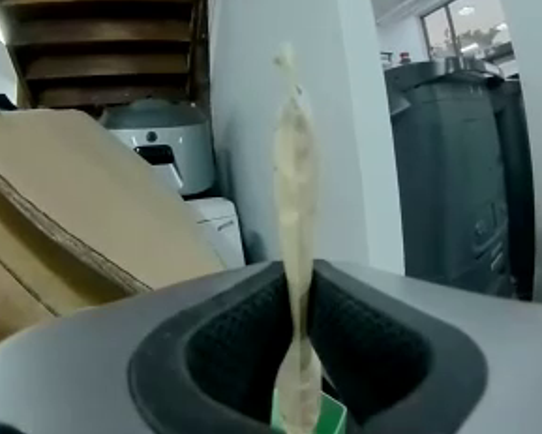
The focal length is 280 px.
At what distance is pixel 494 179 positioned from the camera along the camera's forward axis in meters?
0.738

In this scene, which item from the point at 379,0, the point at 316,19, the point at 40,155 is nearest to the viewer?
the point at 40,155

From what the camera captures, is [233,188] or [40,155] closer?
[40,155]

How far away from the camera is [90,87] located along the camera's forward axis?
1705mm

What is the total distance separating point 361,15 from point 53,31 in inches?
71.51

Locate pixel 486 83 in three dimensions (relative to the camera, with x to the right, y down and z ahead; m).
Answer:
(0.709, -0.394, 0.698)

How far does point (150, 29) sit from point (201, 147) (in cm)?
96.2

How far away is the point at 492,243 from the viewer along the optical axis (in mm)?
728

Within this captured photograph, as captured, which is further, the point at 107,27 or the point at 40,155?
the point at 107,27

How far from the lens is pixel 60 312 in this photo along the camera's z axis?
169 mm

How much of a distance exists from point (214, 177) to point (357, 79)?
882 mm

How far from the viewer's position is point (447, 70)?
0.588 metres

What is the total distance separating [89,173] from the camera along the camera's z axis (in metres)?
0.241

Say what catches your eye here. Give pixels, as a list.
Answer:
- pack (293, 218)

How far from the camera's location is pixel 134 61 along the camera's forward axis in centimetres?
160.6

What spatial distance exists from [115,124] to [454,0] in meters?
6.536

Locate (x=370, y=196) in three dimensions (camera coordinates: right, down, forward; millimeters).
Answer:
(191, -34, 532)

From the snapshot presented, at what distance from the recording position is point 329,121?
581mm
